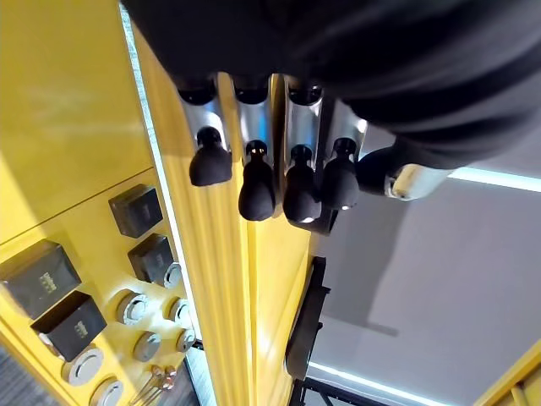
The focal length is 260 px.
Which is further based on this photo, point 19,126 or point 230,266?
point 19,126

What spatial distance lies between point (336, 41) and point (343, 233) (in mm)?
948

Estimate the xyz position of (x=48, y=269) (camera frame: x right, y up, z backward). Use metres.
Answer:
(-0.397, -0.089, -0.458)

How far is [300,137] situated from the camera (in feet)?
0.34

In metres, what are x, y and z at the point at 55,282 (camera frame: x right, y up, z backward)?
(-0.396, -0.116, -0.471)

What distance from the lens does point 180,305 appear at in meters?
0.85

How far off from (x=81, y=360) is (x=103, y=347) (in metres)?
0.07

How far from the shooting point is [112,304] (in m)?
0.63

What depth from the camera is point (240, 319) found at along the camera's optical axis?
0.19m

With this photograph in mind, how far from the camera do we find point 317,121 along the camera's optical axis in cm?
9.9

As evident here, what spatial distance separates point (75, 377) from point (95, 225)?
329 mm

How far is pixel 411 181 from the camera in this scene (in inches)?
3.72

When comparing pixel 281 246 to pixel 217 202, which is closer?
pixel 217 202

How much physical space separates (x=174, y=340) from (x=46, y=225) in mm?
607

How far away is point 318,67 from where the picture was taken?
0.06m

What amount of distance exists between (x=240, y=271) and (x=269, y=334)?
0.400ft

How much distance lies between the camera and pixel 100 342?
62.8 cm

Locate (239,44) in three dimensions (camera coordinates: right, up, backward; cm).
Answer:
(-0.8, 3.9, -5.9)

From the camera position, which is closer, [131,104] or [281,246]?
[281,246]

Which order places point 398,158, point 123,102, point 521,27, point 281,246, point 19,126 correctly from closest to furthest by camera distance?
point 521,27, point 398,158, point 281,246, point 19,126, point 123,102

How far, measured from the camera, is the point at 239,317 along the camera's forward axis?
0.19 metres

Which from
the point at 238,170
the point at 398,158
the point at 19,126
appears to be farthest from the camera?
the point at 19,126
